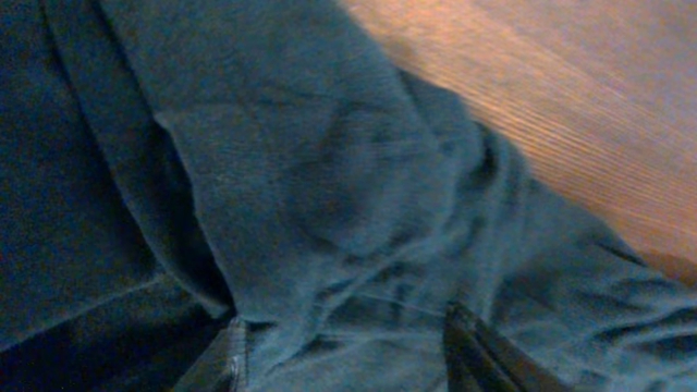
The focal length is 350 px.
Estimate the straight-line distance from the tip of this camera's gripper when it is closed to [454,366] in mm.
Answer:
29

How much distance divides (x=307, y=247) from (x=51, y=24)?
0.270 feet

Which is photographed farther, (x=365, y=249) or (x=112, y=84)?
(x=365, y=249)

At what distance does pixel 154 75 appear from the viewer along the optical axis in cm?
8.8

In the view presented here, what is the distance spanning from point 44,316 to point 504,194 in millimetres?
149

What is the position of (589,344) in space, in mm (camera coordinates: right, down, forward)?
(126, 77, 184)

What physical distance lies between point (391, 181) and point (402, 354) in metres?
0.07

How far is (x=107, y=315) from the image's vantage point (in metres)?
0.09

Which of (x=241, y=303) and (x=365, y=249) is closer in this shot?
(x=241, y=303)

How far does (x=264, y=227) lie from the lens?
0.331 ft

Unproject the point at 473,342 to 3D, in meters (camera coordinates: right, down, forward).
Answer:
(0.026, 0.030, 0.074)

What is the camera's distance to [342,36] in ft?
0.36

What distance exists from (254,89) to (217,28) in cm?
1.9

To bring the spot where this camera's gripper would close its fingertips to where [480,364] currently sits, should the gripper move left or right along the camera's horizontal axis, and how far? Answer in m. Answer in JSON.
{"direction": "right", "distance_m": 0.027}

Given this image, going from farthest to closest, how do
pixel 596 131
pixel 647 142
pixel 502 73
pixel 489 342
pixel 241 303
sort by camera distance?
1. pixel 647 142
2. pixel 596 131
3. pixel 502 73
4. pixel 241 303
5. pixel 489 342

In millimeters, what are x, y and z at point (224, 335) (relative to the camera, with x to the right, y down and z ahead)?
(-27, 30, 77)

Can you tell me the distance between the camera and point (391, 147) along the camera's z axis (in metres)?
0.12

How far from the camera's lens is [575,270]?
0.18 m

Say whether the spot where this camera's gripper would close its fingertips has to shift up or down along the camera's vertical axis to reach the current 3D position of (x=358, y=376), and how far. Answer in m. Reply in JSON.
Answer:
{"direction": "down", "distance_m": 0.036}

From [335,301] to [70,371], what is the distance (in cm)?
7.4

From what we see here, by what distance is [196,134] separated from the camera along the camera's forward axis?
0.302 ft

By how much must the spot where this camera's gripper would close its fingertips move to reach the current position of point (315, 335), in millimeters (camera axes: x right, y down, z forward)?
(-10, 12, 20)

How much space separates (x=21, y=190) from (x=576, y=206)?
21.5 centimetres

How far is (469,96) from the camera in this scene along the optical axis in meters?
0.15

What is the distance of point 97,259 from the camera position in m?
0.08

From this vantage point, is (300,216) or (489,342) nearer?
(489,342)

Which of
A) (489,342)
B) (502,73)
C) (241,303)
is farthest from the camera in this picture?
(502,73)
